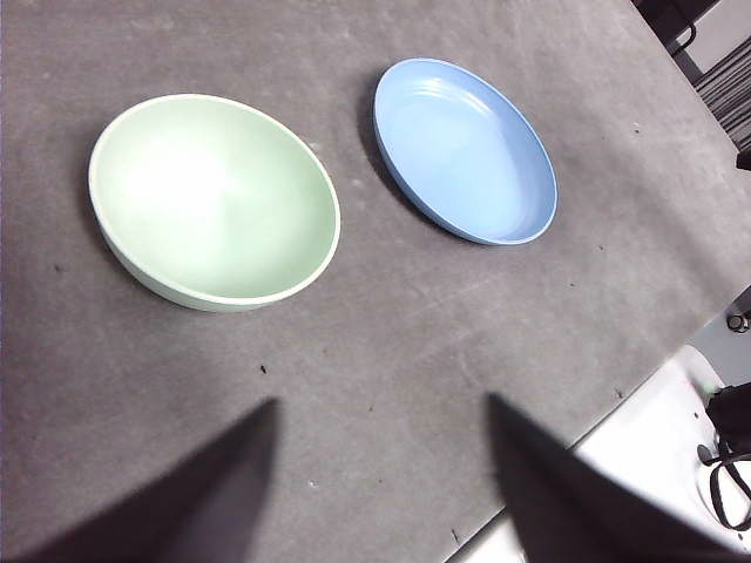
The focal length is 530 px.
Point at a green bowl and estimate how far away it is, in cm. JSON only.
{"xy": [217, 205], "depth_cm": 34.3}
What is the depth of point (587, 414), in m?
0.44
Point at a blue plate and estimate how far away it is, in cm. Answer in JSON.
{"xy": [462, 153], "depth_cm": 50.7}
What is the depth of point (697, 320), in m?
0.59
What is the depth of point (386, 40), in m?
0.53
